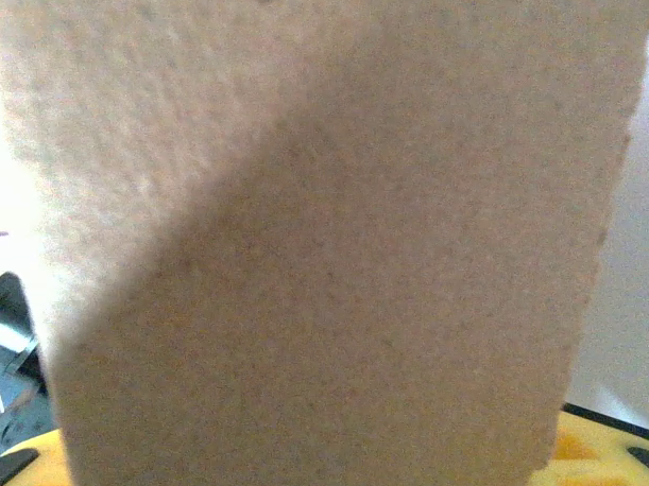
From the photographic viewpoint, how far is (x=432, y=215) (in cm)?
5.0

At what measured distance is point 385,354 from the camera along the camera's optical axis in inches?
2.11

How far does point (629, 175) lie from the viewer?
8.6cm

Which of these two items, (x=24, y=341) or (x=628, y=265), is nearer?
(x=628, y=265)

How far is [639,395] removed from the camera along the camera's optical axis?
3.56 inches

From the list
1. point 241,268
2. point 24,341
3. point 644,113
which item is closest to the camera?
point 241,268

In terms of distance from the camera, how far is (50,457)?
2.41 inches

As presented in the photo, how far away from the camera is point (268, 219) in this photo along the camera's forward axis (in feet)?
0.154

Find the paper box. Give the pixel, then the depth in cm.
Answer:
(319, 255), 4.9 cm

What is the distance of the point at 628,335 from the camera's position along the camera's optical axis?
0.299 ft

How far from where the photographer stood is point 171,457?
53 mm

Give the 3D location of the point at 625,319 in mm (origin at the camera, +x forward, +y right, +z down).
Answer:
(91, 66, 17)

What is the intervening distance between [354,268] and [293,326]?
0.033ft

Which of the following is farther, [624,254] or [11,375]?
[11,375]

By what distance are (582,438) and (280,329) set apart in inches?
1.99

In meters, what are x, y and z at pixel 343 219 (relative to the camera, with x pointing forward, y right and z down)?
(0.048, 0.002, -0.003)

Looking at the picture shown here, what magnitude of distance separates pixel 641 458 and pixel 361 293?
4.8 centimetres

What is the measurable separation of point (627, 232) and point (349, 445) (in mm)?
74
